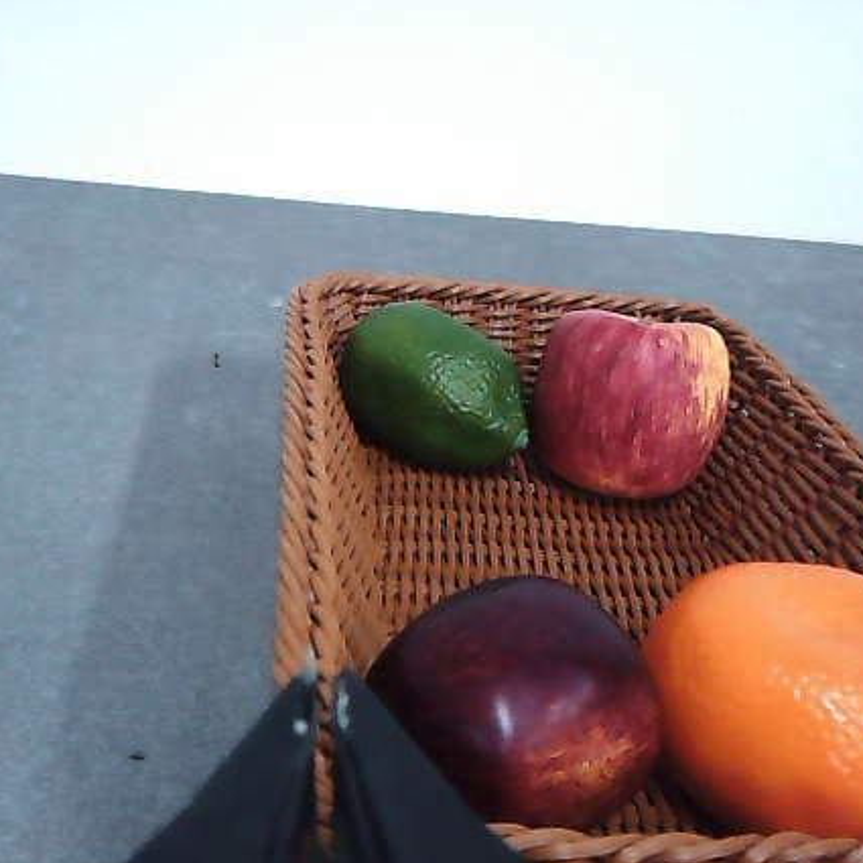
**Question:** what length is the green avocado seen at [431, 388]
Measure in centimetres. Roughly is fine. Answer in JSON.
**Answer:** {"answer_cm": 8}

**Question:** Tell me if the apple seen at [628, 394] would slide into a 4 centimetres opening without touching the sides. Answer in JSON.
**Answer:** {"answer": false}

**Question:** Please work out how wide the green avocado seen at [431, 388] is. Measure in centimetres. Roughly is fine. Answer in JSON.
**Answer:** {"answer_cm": 6}

